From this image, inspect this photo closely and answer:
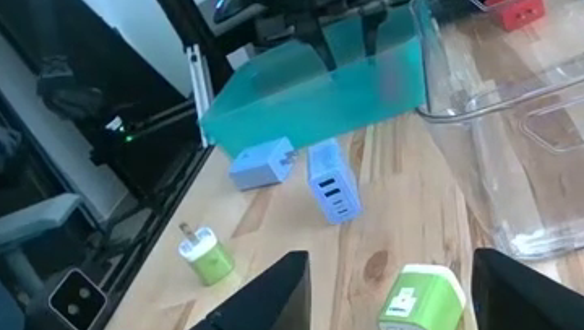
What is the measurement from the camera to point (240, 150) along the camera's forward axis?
589mm

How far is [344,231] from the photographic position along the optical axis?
405 millimetres

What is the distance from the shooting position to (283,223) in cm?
46.2

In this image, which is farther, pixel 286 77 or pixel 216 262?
pixel 286 77

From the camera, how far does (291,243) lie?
42.8cm

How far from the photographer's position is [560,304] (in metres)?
0.074

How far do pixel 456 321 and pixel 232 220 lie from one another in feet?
0.938

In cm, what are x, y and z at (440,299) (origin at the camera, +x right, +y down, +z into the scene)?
(7.6, 6.8, 25.9)

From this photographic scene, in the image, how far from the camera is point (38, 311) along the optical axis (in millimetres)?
430

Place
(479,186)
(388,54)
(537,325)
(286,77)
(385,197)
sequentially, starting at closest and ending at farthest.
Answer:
(537,325) → (479,186) → (385,197) → (388,54) → (286,77)

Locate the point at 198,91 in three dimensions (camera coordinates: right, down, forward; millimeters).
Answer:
(-124, -99, 742)

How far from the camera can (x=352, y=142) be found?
526 mm

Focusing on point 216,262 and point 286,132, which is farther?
point 286,132

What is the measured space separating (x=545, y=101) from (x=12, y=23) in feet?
9.209

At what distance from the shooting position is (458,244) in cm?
32.7

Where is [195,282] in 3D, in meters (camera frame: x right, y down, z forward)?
(-0.079, 0.098, 0.451)

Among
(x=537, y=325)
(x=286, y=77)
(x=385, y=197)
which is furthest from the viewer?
(x=286, y=77)

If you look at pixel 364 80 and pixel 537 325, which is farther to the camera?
pixel 364 80

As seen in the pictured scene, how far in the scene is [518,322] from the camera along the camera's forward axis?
80 millimetres

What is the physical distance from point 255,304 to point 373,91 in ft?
1.503

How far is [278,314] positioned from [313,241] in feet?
1.120

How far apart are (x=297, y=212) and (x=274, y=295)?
15.08 inches

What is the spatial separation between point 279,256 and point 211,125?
0.210 m
